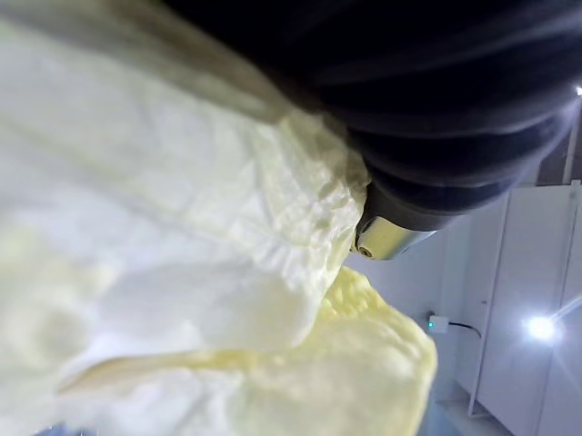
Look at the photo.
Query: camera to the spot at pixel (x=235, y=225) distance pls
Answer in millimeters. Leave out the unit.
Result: 66
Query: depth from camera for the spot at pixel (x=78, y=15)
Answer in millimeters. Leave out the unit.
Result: 46
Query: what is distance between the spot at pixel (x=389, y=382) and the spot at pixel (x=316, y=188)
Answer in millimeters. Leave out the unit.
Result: 87
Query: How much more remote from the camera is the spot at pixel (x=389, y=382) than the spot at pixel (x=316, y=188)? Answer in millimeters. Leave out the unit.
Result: 37
